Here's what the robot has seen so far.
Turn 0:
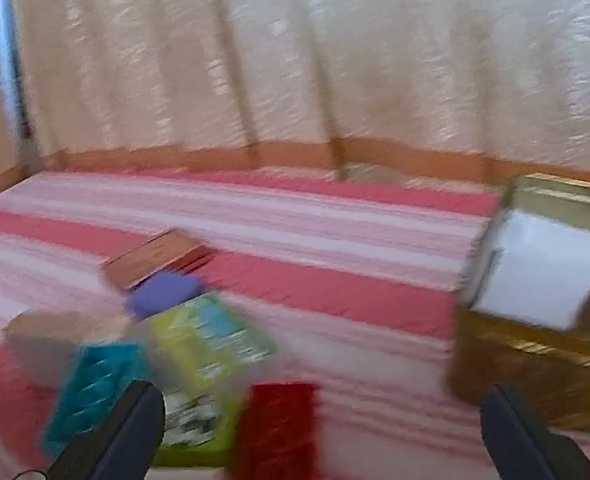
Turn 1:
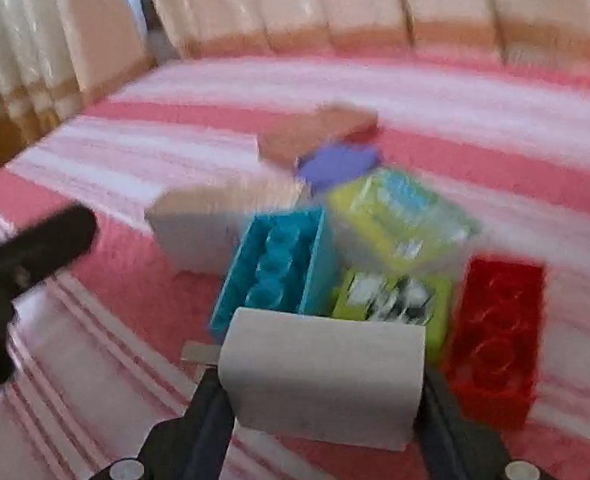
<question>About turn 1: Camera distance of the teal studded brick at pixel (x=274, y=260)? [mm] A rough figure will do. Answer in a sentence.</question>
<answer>The scene depth at the teal studded brick at pixel (x=274, y=260) is 173 mm.</answer>
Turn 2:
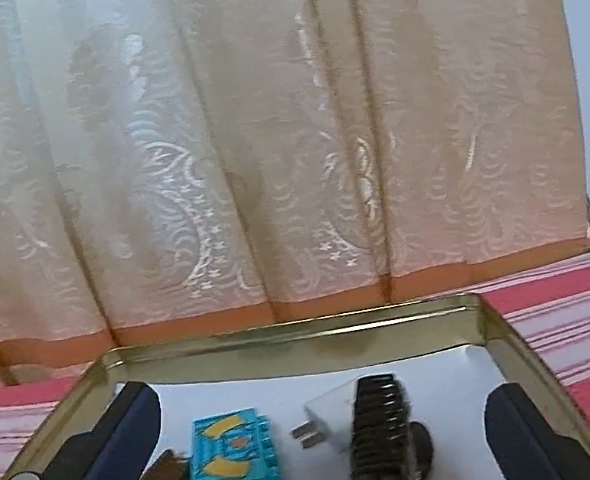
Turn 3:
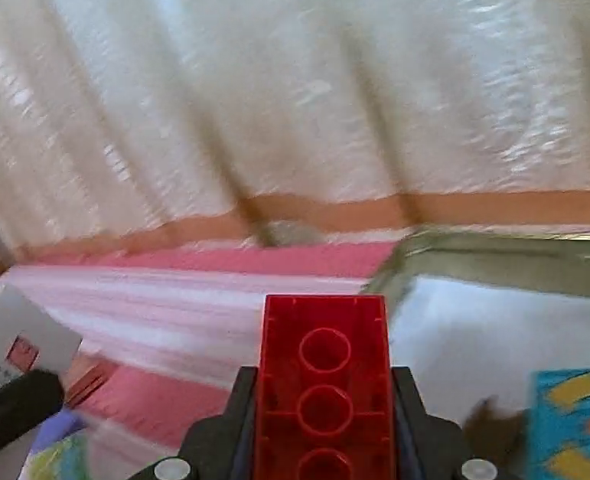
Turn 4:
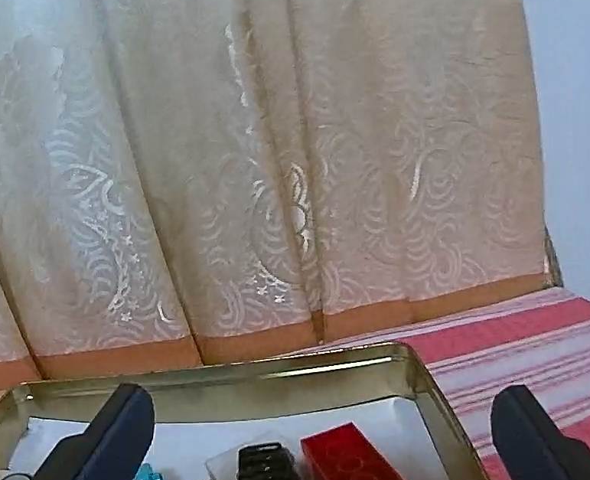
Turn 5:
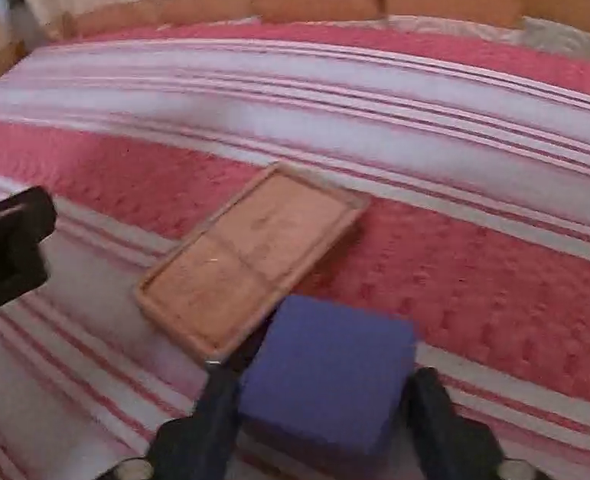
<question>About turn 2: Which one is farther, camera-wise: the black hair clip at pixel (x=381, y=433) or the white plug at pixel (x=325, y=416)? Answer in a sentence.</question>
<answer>For the black hair clip at pixel (x=381, y=433) versus the white plug at pixel (x=325, y=416), the deeper object is the white plug.</answer>
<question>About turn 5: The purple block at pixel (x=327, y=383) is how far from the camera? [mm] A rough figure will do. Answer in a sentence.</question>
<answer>Measured from the camera, the purple block at pixel (x=327, y=383) is 110 mm away.</answer>
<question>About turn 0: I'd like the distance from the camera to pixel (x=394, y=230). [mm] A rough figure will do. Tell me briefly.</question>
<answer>The z-distance from the camera to pixel (x=394, y=230) is 376 mm.</answer>
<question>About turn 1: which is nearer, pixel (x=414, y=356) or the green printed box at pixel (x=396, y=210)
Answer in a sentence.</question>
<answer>Comparing pixel (x=414, y=356) and the green printed box at pixel (x=396, y=210), the smaller distance from the camera belongs to pixel (x=414, y=356).</answer>
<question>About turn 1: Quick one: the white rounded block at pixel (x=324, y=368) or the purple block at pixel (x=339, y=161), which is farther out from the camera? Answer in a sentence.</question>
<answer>Comparing the white rounded block at pixel (x=324, y=368) and the purple block at pixel (x=339, y=161), the more distant object is the purple block.</answer>
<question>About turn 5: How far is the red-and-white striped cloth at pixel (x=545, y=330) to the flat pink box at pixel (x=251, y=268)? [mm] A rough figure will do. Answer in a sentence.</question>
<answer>The red-and-white striped cloth at pixel (x=545, y=330) and the flat pink box at pixel (x=251, y=268) sit about 93 mm from each other.</answer>
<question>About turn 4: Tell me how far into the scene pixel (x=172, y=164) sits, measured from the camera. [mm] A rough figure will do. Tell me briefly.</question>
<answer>Pixel (x=172, y=164) is at a depth of 371 mm.</answer>
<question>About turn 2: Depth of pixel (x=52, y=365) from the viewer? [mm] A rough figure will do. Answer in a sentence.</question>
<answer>From where the picture was taken, pixel (x=52, y=365) is about 427 mm away.</answer>
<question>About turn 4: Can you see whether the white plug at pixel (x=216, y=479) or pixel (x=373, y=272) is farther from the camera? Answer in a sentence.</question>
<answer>Of the white plug at pixel (x=216, y=479) and pixel (x=373, y=272), the one with the larger depth is pixel (x=373, y=272).</answer>
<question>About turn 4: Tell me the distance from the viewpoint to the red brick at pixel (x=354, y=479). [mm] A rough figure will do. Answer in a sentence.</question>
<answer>The camera is separated from the red brick at pixel (x=354, y=479) by 200 mm.</answer>
